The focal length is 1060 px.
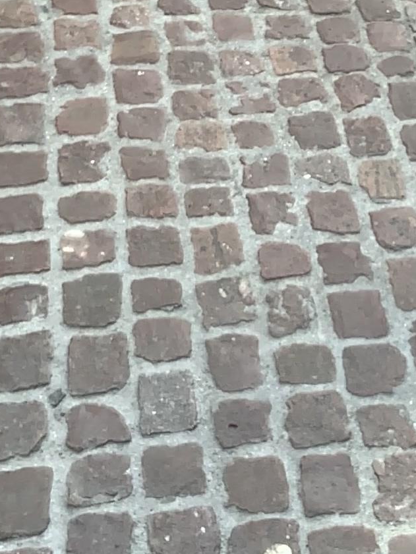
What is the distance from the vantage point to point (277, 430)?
1.58 metres

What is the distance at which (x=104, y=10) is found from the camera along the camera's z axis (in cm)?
220

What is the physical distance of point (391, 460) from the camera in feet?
5.08

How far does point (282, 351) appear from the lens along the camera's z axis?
5.49 feet

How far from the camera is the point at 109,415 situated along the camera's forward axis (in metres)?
1.60

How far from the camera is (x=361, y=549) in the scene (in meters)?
1.46

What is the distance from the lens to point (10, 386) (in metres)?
1.65

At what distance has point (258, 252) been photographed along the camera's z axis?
1801 millimetres

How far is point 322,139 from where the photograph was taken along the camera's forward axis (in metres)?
1.98
